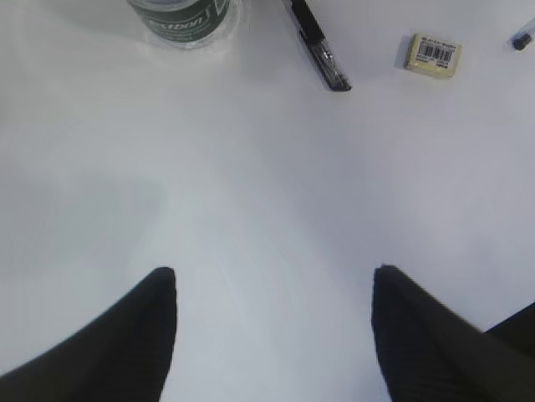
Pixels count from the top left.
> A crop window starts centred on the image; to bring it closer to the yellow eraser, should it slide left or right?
right
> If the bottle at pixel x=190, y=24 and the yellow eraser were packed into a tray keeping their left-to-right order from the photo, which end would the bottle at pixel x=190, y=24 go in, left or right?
left
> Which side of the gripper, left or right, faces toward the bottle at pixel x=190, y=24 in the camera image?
left
